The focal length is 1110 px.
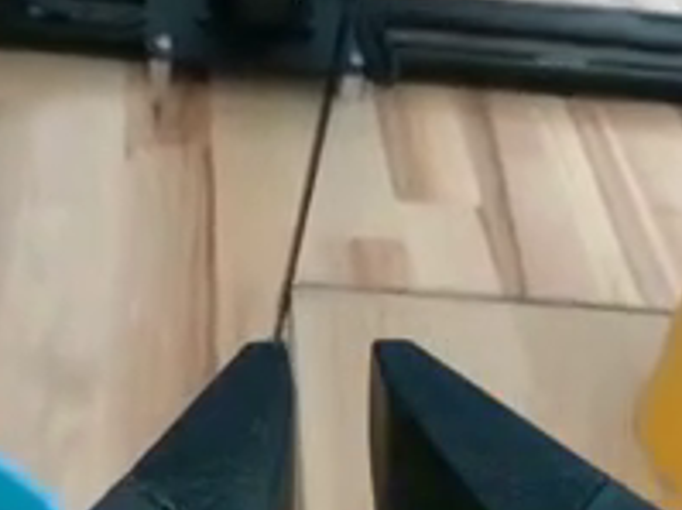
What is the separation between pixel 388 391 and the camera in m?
0.10

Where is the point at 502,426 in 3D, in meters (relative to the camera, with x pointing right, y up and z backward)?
(0.012, -0.013, -0.087)

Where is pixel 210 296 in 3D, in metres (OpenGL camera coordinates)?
(-0.060, -0.018, -0.502)

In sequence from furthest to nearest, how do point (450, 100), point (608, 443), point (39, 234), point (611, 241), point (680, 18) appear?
point (680, 18)
point (450, 100)
point (611, 241)
point (39, 234)
point (608, 443)

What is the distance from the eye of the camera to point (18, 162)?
537 mm

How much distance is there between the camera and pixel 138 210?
530 mm

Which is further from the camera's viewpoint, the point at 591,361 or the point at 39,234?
the point at 39,234

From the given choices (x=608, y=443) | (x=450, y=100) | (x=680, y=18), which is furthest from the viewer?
(x=680, y=18)

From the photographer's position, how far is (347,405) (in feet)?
1.36

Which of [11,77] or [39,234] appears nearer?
[39,234]

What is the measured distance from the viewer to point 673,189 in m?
0.62

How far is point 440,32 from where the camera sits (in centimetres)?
66.5

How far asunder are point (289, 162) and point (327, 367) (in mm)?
178

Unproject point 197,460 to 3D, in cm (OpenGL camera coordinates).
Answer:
(-1.0, -1.4, -7.9)

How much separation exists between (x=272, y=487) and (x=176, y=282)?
43.2 centimetres

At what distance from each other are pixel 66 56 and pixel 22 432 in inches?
9.96

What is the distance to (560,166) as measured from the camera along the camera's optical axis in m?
0.62

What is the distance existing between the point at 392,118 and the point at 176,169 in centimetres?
13.4

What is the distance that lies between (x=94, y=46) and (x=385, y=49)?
0.541 ft

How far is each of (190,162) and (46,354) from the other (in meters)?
0.14

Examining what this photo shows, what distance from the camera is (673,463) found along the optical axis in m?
0.41

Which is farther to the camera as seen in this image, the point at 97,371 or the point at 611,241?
the point at 611,241

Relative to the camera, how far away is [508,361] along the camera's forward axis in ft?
1.46
